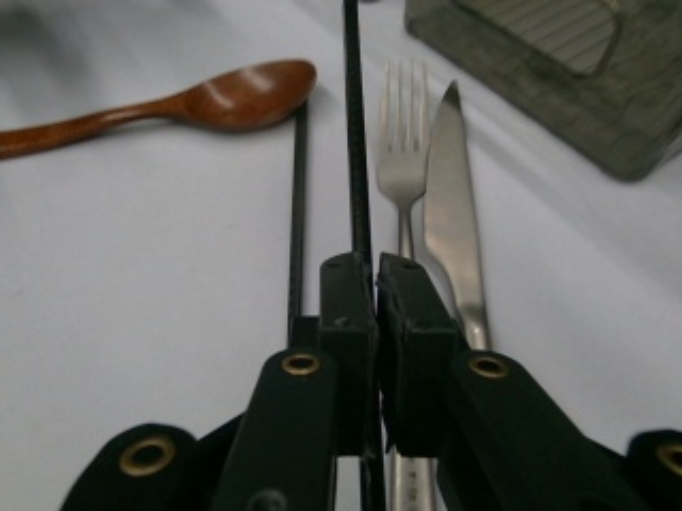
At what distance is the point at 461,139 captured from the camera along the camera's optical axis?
207mm

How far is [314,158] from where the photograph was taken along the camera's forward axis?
0.694 feet

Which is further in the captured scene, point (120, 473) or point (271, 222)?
point (271, 222)

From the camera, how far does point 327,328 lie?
0.243ft

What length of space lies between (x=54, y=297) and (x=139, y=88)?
0.412ft

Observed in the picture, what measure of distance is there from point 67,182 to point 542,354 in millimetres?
215

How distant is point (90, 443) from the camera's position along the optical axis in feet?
0.492

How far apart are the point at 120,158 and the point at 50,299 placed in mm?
76

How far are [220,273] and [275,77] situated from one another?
10.0 centimetres

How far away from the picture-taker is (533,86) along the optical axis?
0.678ft

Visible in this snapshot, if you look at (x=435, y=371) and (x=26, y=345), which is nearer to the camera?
(x=435, y=371)

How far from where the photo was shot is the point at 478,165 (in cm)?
20.5

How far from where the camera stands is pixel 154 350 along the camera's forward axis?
6.54 inches

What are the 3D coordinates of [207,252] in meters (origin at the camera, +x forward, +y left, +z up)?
(0.187, 0.055, 0.001)

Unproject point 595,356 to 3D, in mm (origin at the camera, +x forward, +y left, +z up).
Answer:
(158, -85, -34)

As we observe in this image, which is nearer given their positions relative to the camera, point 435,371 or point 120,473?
point 120,473

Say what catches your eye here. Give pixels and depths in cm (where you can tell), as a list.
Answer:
- fork (399, 150): 21.0 cm
- black chopstick (354, 150)
- knife (450, 224): 18.6 cm

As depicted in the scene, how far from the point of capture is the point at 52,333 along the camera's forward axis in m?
0.171
